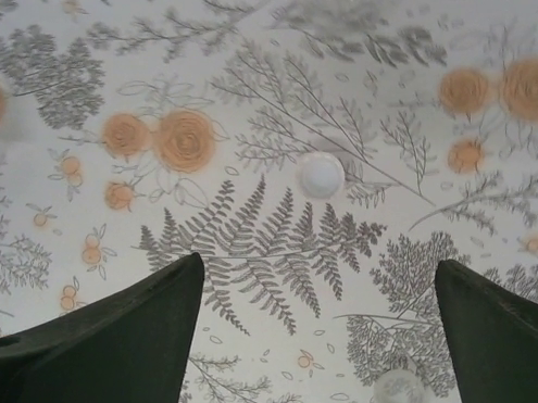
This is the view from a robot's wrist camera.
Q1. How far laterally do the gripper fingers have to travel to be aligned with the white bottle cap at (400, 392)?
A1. 50 mm right

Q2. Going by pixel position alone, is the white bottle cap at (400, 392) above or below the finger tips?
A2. below

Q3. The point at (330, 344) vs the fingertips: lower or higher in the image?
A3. lower

